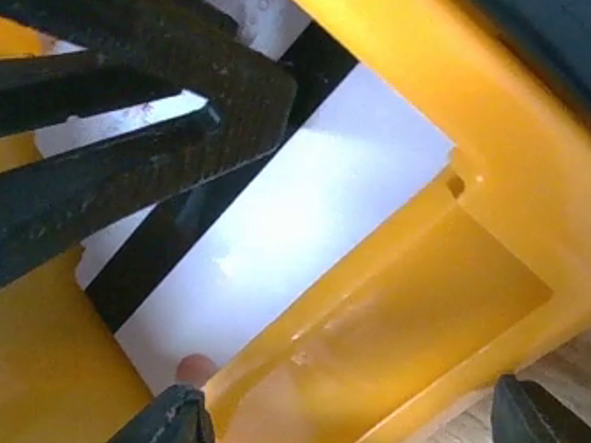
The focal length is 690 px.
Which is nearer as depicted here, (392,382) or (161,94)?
(392,382)

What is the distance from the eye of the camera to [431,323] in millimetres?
90

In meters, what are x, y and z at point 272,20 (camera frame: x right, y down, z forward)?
(-0.005, -0.041, 0.140)

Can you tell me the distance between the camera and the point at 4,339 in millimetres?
144

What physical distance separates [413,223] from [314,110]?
0.178 feet

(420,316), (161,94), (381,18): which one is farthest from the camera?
(161,94)

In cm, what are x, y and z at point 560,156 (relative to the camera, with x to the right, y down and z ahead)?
(2.9, -0.7, 7.5)

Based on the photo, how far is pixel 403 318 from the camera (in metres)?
0.091

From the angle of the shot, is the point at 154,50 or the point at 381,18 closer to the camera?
the point at 381,18

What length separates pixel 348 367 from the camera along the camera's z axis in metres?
0.095

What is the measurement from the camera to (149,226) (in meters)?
0.160

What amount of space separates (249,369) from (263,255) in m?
0.044

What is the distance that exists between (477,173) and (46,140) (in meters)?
0.140

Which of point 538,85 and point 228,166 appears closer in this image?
point 538,85

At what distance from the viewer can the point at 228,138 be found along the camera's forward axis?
11.4 cm

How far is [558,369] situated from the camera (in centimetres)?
11.3

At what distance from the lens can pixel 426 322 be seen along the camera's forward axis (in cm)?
9.0

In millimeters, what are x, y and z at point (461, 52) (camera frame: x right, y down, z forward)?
(17, -18, 70)

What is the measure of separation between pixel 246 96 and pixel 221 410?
0.159 feet

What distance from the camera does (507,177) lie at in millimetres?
77

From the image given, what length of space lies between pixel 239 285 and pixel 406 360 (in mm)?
58

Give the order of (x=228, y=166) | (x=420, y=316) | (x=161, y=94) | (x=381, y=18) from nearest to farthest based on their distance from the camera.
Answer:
(x=381, y=18) < (x=420, y=316) < (x=228, y=166) < (x=161, y=94)
